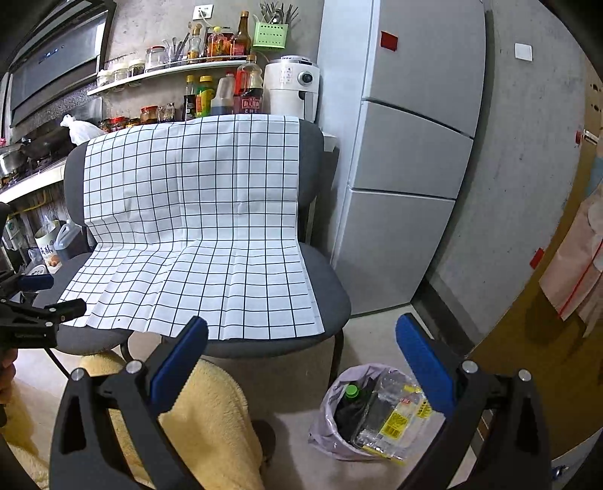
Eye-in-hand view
**Depth reading at the surface at <249, 395> in cm? Leave out the unit.**
70.4

**How long would a straight line from the surface at <146, 184> to the surface at <482, 278> be in cm? Leave out the unit.**
123.5

**How far back from the lens is the surface at <146, 184> in cm? Leave out the unit.**
50.8

**I need to know: is the surface at <277, 167> nearer the camera than the surface at <355, 386> is? True or false?**
false

**the depth at the surface at <284, 442> in cm? Leave out the unit.**
57.2

**If I'm looking through this camera, how far away is the surface at <482, 278> in cm? Leave out the unit.**
74.5

**What's the distance to the surface at <409, 428> from the camera position in cm? Leave out the unit.**
38.0

**Could you tell me how far apart the surface at <409, 428> and the surface at <284, 442> really are in cm? Leave out the unit.**
41.6

